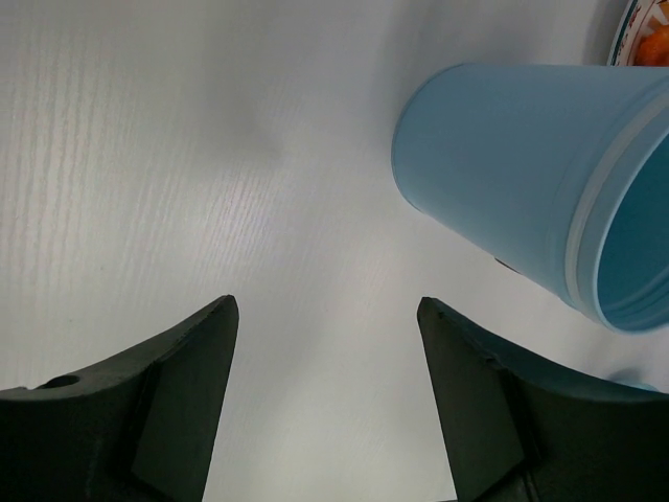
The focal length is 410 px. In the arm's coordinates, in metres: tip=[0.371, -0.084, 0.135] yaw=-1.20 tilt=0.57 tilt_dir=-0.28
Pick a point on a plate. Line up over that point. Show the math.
Plate: at (644, 16)
Spot straight below the gripper: (262, 208)
Error right in the picture ≈ 0.272 m
Error up in the picture ≈ 0.117 m
Picture right, in the arm's axes = (cos(yaw), sin(yaw)) = (cos(-1.20), sin(-1.20)) = (0.362, -0.932)
Picture up, in the arm's axes = (-sin(yaw), cos(yaw)) = (0.932, 0.362)
Move = error right × picture right + error up × picture up = 0.272 × (0.362, -0.932) + 0.117 × (0.932, 0.362) = (0.208, -0.211) m
New position = tip + move = (0.371, -0.084) + (0.208, -0.211) = (0.579, -0.295) m
Distance to move = √(0.208² + (-0.211)²) = 0.296 m
Already lined up (within 0.02 m)? 0.296 ≥ 0.02, so no
